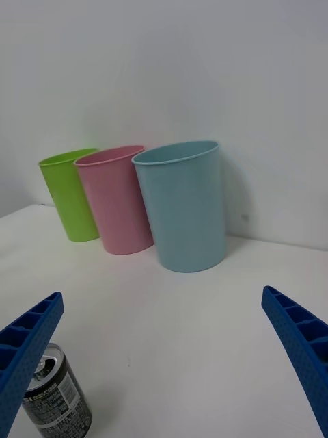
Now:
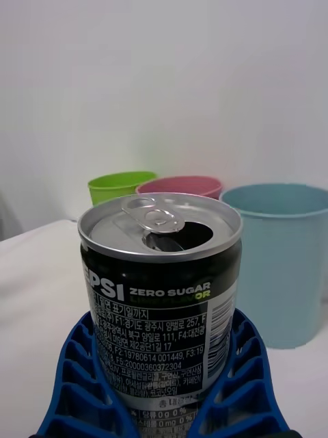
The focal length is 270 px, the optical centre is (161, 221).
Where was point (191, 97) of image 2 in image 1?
[114, 81]
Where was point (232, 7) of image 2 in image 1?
[129, 1]
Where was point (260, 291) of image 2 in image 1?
[169, 230]
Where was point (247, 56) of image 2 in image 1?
[147, 42]
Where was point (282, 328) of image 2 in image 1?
[191, 258]
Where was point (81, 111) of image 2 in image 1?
[31, 103]
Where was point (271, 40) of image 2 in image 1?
[161, 28]
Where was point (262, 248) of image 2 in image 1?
[161, 194]
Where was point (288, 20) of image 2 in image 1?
[170, 11]
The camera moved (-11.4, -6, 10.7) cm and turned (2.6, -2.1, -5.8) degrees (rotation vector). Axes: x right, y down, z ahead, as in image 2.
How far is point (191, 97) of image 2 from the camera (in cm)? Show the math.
Match in image 1: (114, 81)
Lens distortion: small
Corrected for the turn = (114, 81) rotated by (-2.6, 2.1, 5.8) degrees = (138, 93)
Disparity in x = 138 − 191 = -53 px
Pixels from centre = 138 − 161 = -23 px
Depth = (focal length × move right − pixels from centre × move ahead) / disparity = (270 × (-11.4) − (-23) × 10.7) / (-53) = (-3078 − (-246.1)) / (-53) = -2831.9 / (-53) = 53.4 cm
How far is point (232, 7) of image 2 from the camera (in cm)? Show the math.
Match in image 1: (129, 1)
Lens distortion: too large to triangulate
Estimated depth ≈ 42.3 cm
